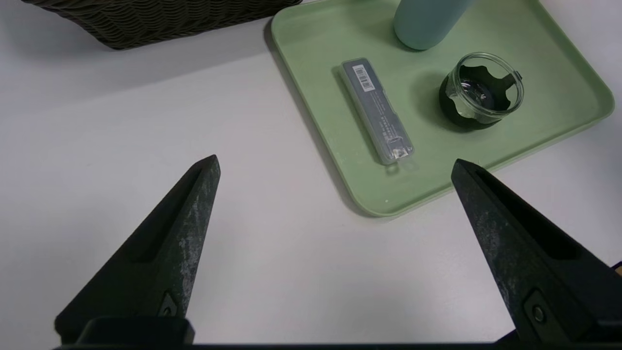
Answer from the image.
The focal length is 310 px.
**Question:** Between the spot at (316,278) and the spot at (606,136), which is at greater depth? Answer in JSON.
**Answer:** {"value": "spot at (606,136)"}

**Question:** Estimate how far from the lens the spot at (63,242) is. Measure in m. Answer in JSON.
**Answer:** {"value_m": 0.263}

**Question:** i need the depth for the spot at (326,306)
Measure in m. Answer in JSON.
**Answer:** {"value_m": 0.276}

**Question:** Depth to the spot at (269,98), please. Measure in m. Answer in JSON.
**Answer:** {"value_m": 0.338}

**Question:** What's the distance to the spot at (188,153) from the camera position? Measure in m. Answer in JSON.
**Answer:** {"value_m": 0.305}

**Question:** From where this photo was taken, how far away is the spot at (323,217)? Measure in m. Answer in JSON.
**Answer:** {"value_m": 0.303}

